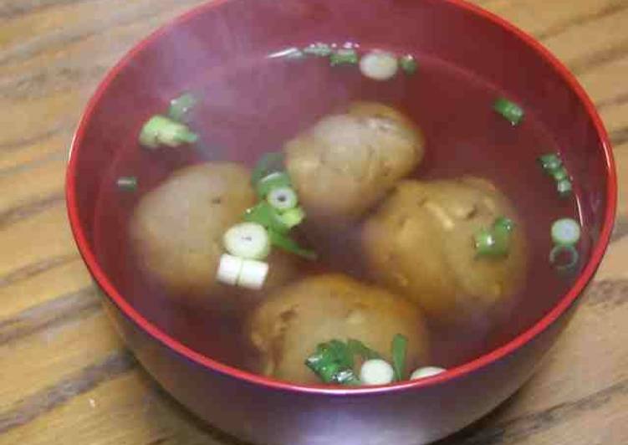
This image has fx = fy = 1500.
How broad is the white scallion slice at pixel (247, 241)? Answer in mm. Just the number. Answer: 10
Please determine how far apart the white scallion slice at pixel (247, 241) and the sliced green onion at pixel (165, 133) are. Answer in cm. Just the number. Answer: 4.0
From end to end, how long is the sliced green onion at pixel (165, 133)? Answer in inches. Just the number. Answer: 0.5
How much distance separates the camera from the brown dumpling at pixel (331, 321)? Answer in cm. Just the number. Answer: 30.3
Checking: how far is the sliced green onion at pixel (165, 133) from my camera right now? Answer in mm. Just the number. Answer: 347
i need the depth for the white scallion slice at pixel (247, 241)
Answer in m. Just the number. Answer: 0.322
